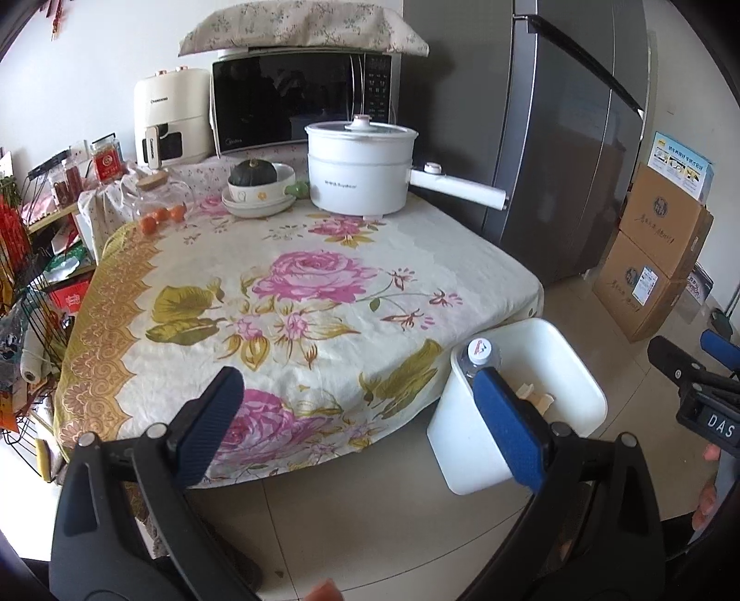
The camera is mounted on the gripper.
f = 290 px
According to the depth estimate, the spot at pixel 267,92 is 524 mm from the camera.
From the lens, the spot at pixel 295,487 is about 431 mm away.
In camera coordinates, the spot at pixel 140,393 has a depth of 237 mm.
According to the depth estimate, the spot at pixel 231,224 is 538 mm from the camera.
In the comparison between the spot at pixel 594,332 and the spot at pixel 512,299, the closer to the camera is the spot at pixel 512,299.
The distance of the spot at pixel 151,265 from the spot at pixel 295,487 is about 492 mm.
